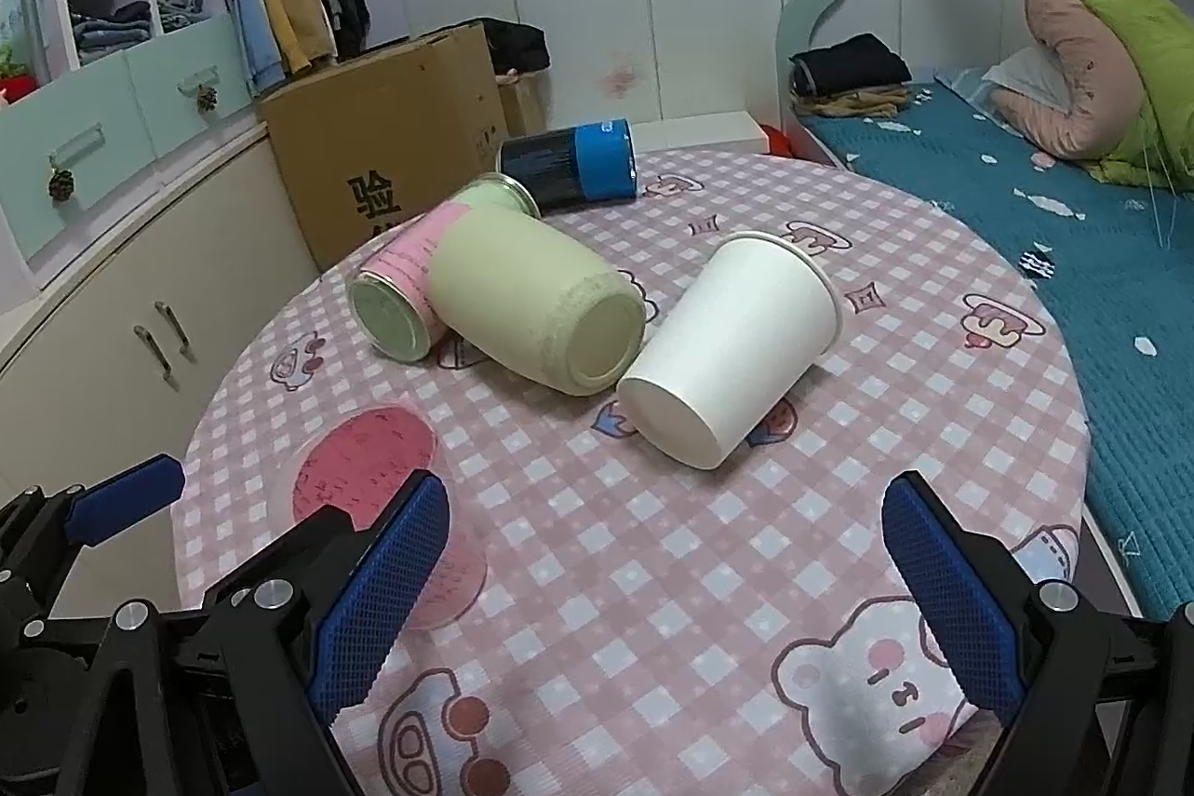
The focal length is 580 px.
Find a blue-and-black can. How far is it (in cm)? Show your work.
Location: (574, 164)
Opposite edges: (561, 129), (573, 206)
Apparent size = sqrt((573 - 561)**2 + (206 - 129)**2) = 78 px
Physical size ~ 6.5 cm
Depth = focal length * physical size / apparent size = 580 * 6.5 / 78 = 48.3 cm
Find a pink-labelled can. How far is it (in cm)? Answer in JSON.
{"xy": [402, 283], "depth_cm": 29.5}
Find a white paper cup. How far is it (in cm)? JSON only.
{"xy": [737, 348], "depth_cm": 22.2}
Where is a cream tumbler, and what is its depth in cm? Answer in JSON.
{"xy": [537, 311], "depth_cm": 25.1}
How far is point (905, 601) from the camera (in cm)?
17.3
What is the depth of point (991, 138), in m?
1.270
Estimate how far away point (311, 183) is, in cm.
102.9
